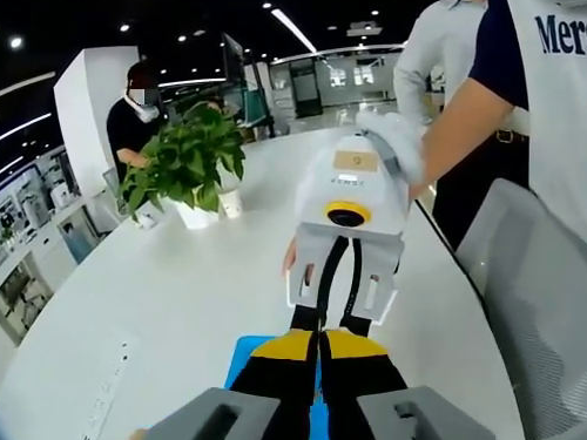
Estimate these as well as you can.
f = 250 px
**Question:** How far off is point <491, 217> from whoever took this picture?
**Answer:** 12.3 in

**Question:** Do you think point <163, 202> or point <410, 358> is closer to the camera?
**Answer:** Point <410, 358>

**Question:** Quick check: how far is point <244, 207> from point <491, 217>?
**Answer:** 25.8 in

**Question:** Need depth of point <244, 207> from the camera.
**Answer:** 30.0 in

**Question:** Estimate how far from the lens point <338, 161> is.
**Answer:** 5.6 in

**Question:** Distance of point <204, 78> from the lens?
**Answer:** 186.3 in

